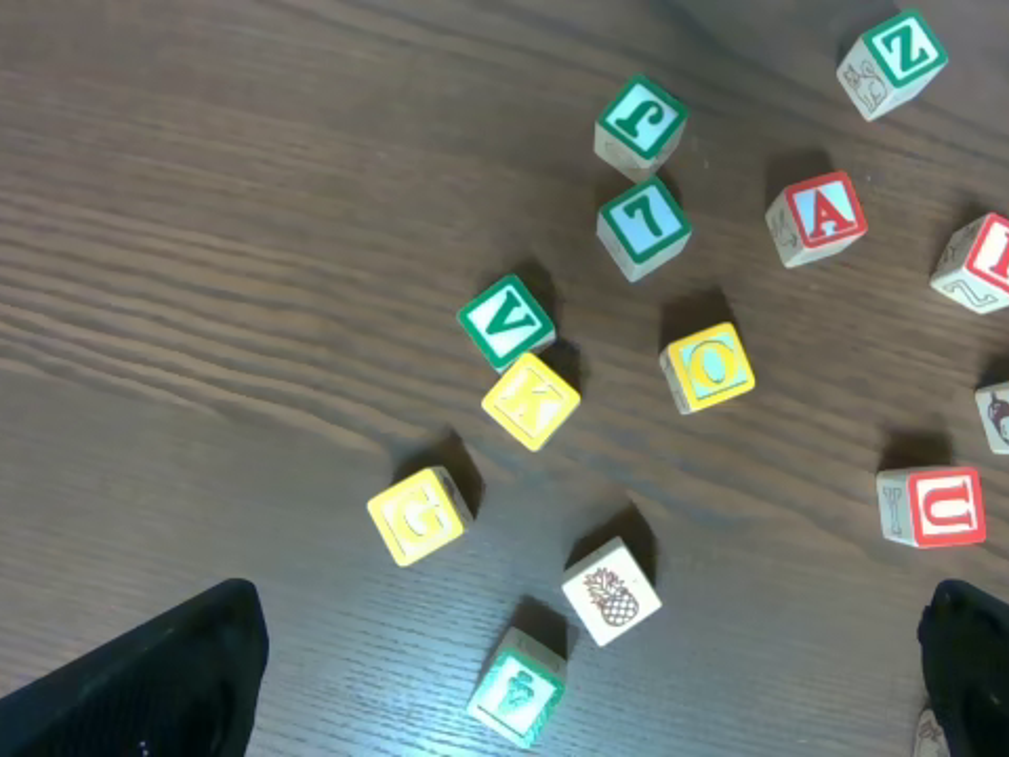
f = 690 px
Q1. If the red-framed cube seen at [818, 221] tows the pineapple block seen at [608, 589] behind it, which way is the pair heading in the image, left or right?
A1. right

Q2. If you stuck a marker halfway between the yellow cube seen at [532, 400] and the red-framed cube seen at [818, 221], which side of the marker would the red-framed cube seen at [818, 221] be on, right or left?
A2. right

